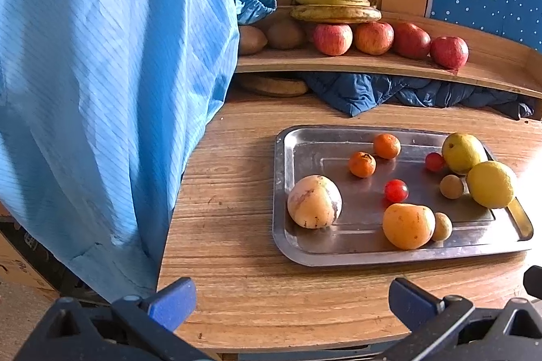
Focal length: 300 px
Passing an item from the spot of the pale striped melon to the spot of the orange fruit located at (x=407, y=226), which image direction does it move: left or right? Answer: right
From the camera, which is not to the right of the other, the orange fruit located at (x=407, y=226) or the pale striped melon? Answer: the pale striped melon
